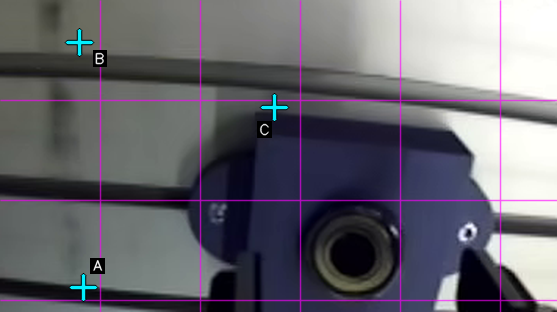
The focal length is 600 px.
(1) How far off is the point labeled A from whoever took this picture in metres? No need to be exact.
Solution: 0.25
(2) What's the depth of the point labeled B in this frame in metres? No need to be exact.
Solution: 0.20
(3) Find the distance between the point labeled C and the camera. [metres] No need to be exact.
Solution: 0.22
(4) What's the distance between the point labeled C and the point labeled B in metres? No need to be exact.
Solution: 0.07
